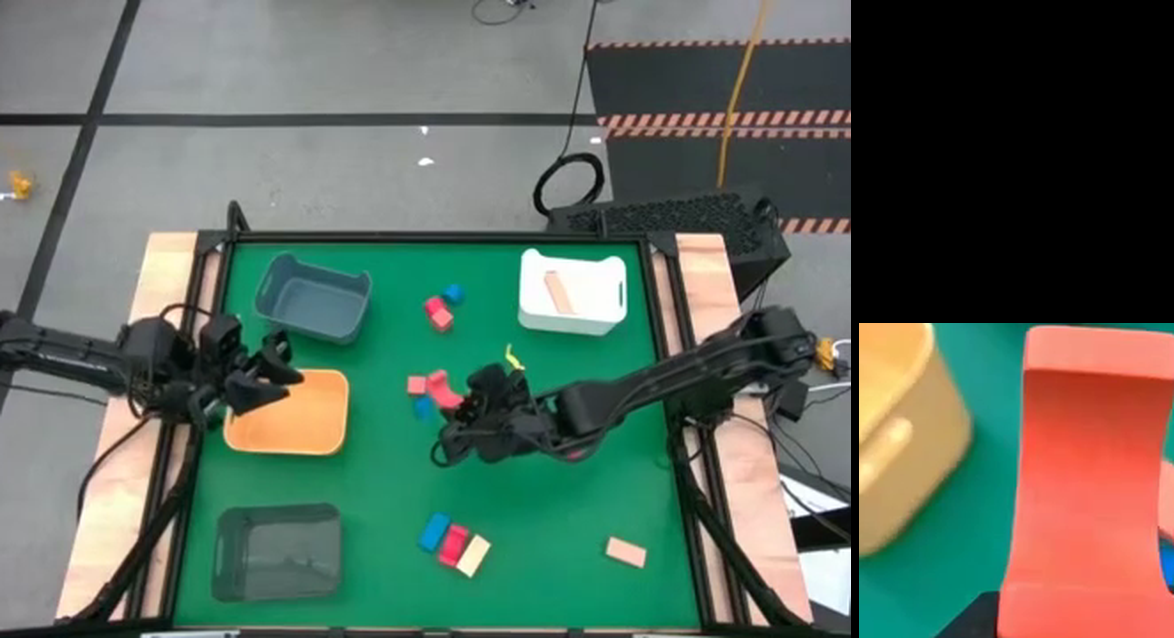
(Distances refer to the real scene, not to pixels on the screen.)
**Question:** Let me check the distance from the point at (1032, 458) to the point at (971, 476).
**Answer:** 21.2 centimeters.

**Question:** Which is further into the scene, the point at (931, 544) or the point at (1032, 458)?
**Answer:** The point at (931, 544).

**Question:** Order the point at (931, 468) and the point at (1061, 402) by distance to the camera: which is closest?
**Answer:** The point at (1061, 402).

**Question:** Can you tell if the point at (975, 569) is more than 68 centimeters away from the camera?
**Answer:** No.

